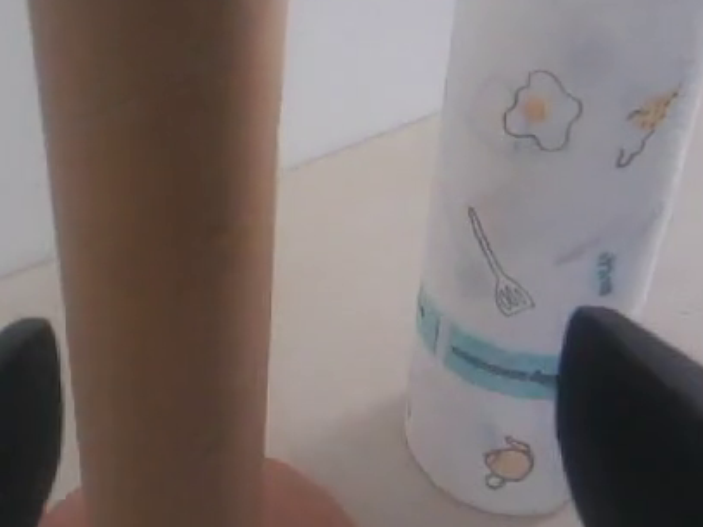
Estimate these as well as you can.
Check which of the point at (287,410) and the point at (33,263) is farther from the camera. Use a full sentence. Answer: Given the point at (287,410) and the point at (33,263), the farther one from the lens is the point at (33,263).
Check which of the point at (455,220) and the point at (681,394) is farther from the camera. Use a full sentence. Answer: Given the point at (455,220) and the point at (681,394), the farther one from the lens is the point at (455,220).
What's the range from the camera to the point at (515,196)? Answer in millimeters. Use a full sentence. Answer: By my estimate, the point at (515,196) is 272 millimetres from the camera.
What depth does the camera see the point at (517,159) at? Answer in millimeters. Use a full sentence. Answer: From the lens, the point at (517,159) is about 265 millimetres away.
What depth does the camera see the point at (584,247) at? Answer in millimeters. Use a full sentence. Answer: From the lens, the point at (584,247) is about 276 millimetres away.
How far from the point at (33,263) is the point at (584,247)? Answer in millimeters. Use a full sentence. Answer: The distance separating the point at (584,247) and the point at (33,263) is roughly 304 millimetres.
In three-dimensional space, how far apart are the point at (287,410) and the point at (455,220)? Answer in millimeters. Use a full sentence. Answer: The actual distance between the point at (287,410) and the point at (455,220) is close to 135 millimetres.
